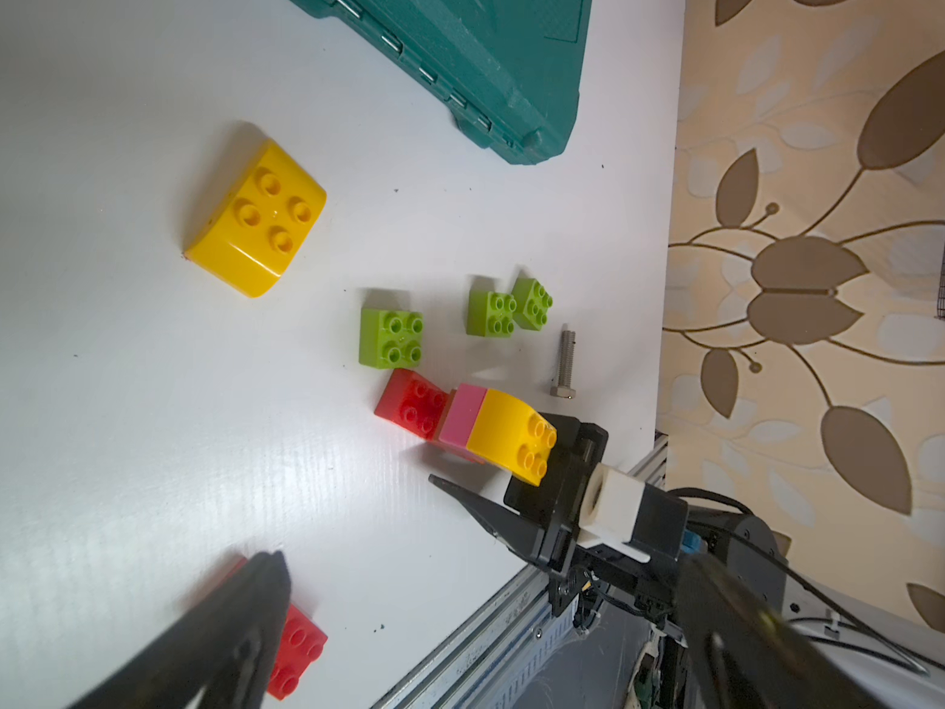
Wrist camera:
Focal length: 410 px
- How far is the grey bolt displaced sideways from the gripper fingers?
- Right: 81 millimetres
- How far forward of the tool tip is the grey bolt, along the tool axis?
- Approximately 297 millimetres
